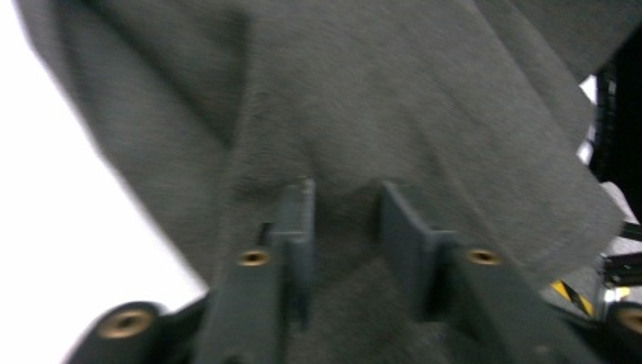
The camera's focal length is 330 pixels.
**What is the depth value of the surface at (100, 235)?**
14.1 cm

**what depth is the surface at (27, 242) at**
13.2 cm

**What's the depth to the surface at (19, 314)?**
12.3 cm

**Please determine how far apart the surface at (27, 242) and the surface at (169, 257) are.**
5.5 cm

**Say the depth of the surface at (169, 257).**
14.0 cm

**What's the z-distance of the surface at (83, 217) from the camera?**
14.1 cm

